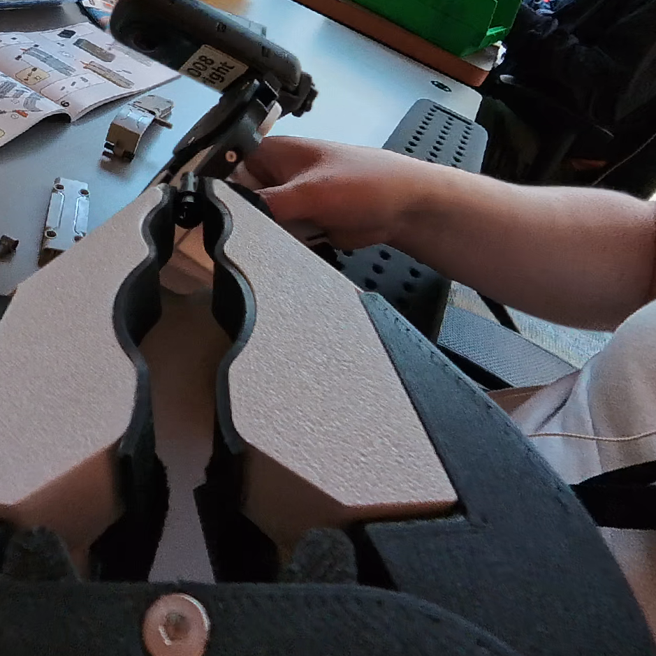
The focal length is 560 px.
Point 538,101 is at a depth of 119 centimeters.
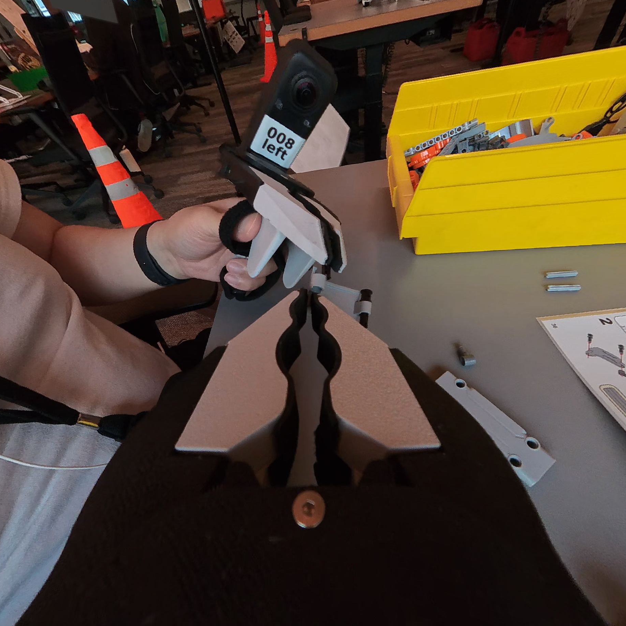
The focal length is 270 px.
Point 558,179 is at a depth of 21 centimeters.
